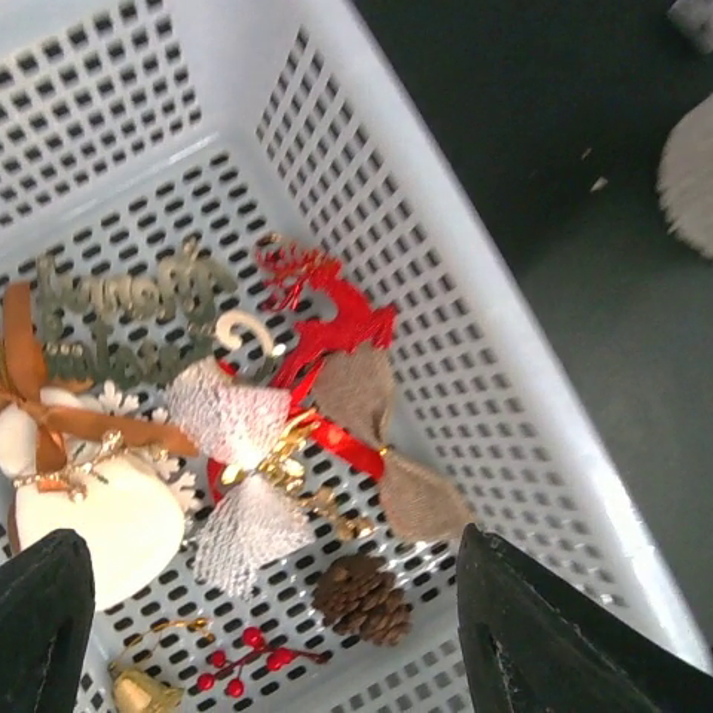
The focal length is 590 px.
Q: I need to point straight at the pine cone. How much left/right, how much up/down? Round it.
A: right: 4 cm, down: 14 cm
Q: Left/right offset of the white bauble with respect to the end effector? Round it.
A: left: 8 cm
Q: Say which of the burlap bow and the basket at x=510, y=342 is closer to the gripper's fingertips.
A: the basket
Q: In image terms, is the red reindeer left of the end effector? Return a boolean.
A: false
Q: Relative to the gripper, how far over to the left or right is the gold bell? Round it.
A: left: 7 cm
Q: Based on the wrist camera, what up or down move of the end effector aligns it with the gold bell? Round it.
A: down: 19 cm
